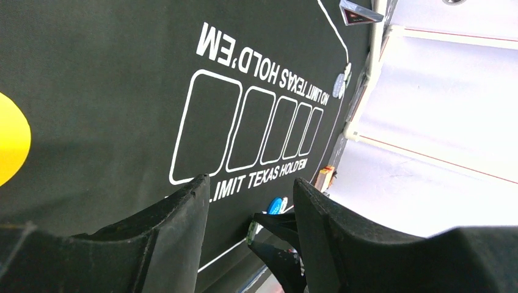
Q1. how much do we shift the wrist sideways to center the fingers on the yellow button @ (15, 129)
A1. 3.8 inches left

